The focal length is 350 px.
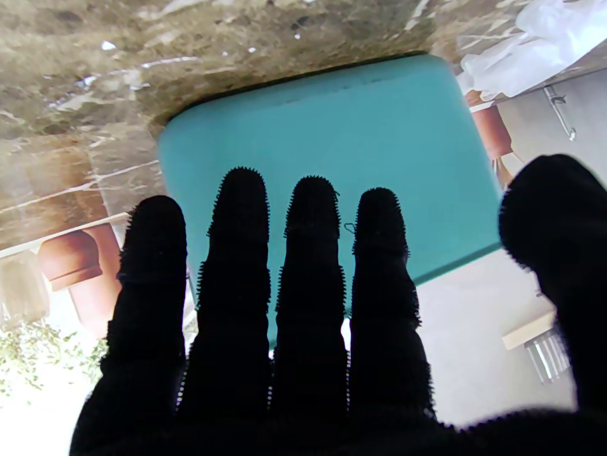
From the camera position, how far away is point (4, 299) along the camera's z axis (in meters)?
0.463

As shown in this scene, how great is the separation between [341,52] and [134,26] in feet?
0.397

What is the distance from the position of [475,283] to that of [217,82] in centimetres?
61.4

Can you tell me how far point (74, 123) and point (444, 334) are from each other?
627 millimetres

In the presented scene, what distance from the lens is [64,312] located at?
0.482m

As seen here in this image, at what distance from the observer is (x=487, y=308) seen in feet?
2.111

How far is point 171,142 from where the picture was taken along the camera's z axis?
207 millimetres

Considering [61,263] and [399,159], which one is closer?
[399,159]

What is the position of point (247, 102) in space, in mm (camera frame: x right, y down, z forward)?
(-33, -74, 202)

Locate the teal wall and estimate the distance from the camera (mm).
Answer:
(342, 120), 216 mm

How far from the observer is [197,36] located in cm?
14.3

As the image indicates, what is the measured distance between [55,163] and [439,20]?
0.841 feet

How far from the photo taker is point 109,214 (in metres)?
0.432

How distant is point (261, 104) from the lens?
8.03 inches

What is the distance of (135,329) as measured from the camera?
0.089 meters

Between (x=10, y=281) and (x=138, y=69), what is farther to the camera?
(x=10, y=281)

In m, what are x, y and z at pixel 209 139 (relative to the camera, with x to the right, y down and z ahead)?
(-0.054, -0.051, 0.199)

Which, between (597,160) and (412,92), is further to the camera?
(597,160)
